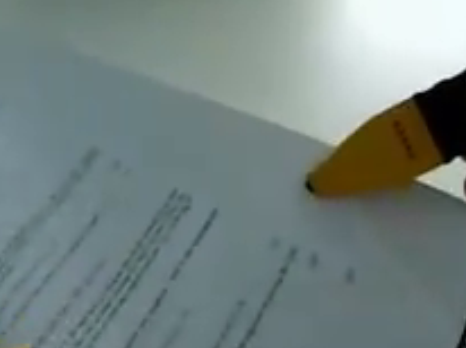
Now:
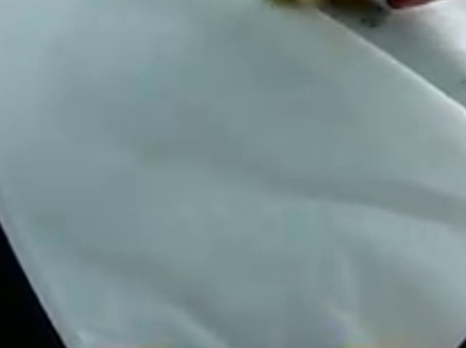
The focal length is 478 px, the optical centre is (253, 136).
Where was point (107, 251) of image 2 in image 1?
out of view
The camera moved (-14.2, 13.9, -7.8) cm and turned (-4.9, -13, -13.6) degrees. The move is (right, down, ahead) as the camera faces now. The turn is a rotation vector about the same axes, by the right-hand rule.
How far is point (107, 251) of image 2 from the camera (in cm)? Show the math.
Match in image 1: out of view, so can't triangulate
Depth by eye ≈ 14.6 cm
